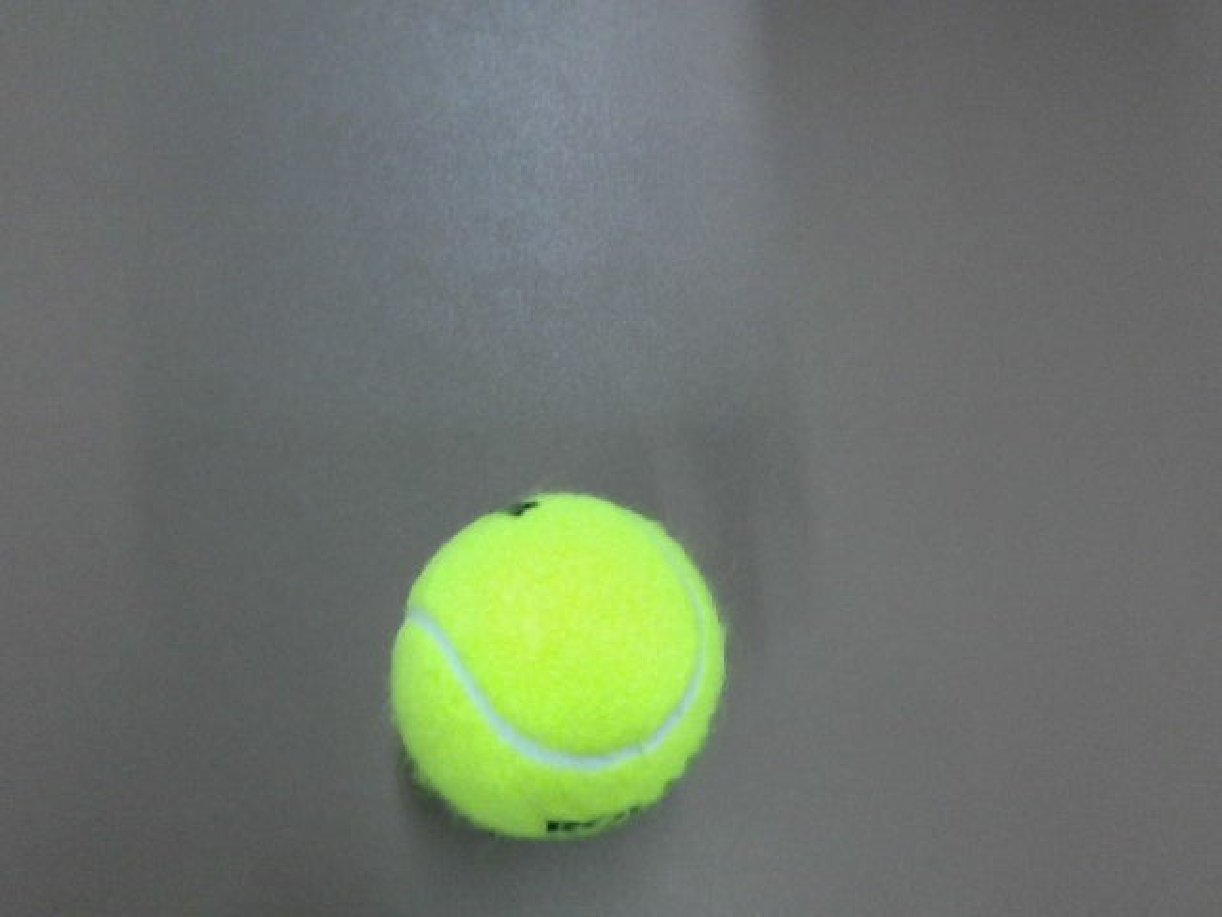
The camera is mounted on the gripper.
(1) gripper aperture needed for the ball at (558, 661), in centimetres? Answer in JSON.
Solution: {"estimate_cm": 6.4}
